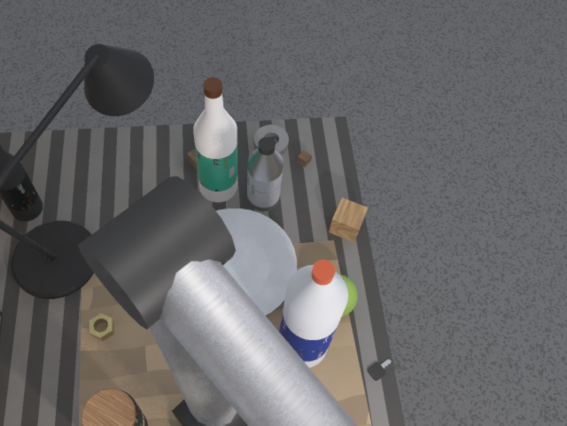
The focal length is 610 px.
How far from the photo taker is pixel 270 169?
3.565 feet

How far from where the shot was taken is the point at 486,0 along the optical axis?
266.7 cm

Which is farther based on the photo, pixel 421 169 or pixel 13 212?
pixel 421 169

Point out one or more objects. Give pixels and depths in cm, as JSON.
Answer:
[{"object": "block", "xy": [347, 219], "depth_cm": 114.4}, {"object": "key", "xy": [377, 369], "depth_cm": 105.8}, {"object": "bottle", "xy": [264, 176], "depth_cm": 109.2}]

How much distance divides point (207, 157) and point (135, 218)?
1.999ft

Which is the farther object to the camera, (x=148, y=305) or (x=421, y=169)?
(x=421, y=169)

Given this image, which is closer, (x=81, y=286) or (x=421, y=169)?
(x=81, y=286)

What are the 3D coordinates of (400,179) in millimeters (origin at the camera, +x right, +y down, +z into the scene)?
(414, -117, 2182)

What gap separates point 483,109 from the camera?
2.364 m

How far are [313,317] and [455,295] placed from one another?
124.4 centimetres

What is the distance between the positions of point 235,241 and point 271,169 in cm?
16.6

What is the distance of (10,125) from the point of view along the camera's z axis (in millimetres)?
2194

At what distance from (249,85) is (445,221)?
891 millimetres

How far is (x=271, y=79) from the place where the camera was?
2.376 m

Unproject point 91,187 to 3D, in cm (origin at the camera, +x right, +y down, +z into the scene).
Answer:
(-38.1, -5.0, 120.4)

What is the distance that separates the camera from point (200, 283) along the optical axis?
47.3 centimetres

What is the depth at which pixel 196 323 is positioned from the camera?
1.535ft

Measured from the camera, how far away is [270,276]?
1.127 meters
